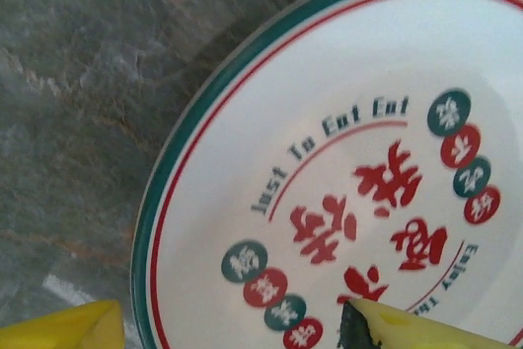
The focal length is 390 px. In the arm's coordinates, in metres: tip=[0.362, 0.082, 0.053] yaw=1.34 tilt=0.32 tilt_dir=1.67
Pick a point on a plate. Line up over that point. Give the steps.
Plate: at (357, 156)
Where the gripper would land: (201, 258)
Gap right in the picture ≈ 0.054 m
Gap up in the picture ≈ 0.026 m
Picture right, in the arm's axes = (cos(yaw), sin(yaw)) = (cos(1.34), sin(1.34)) = (0.229, 0.973)
Picture up, in the arm's axes = (-sin(yaw), cos(yaw)) = (-0.973, 0.229)
Move = gap right × picture right + gap up × picture up = 0.054 × (0.229, 0.973) + 0.026 × (-0.973, 0.229) = (-0.013, 0.058) m
New position = tip + move = (0.362, 0.082) + (-0.013, 0.058) = (0.349, 0.140) m
Length of the move = √((-0.013)² + 0.058²) = 0.059 m
Lined up already (within 0.02 m)? 0.059 ≥ 0.02, so no
